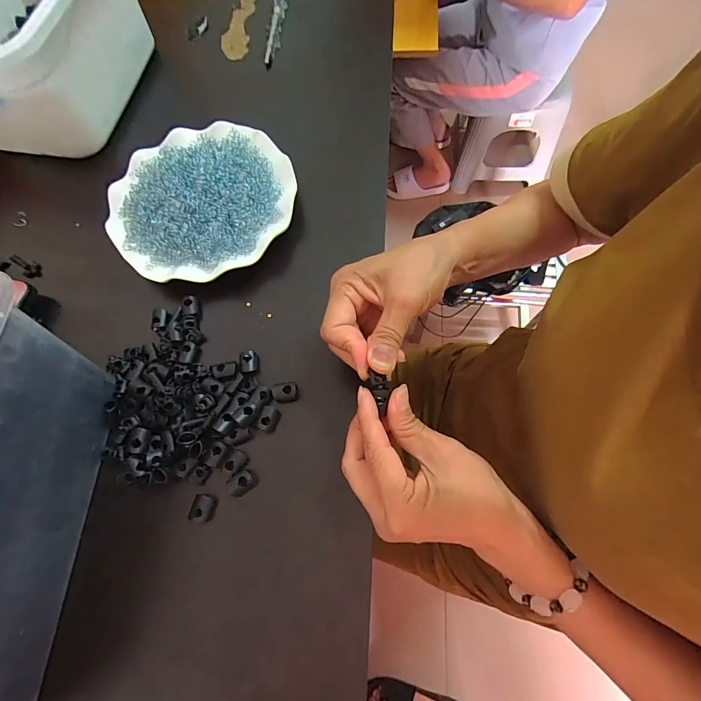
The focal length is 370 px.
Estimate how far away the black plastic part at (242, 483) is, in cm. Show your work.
Edge pixels: (228, 492), (256, 473)
True size ≈ 2.7 cm
Size in pixels = √((256 - 228)² + (492 - 473)²) = 34 px
Depth = focal length · true size / size in pixels = 370 · 2.7 / 34 = 29.4 cm
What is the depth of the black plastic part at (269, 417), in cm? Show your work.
Edge pixels: (274, 406), (262, 431)
True size ≈ 2.3 cm
Size in pixels = √((274 - 262)² + (431 - 406)²) = 28 px
Depth = focal length · true size / size in pixels = 370 · 2.3 / 28 = 30.4 cm
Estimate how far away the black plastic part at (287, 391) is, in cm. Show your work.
Edge pixels: (271, 392), (299, 392)
True size ≈ 2.4 cm
Size in pixels = 299 - 271 = 28 px
Depth = focal length · true size / size in pixels = 370 · 2.4 / 28 = 31.7 cm
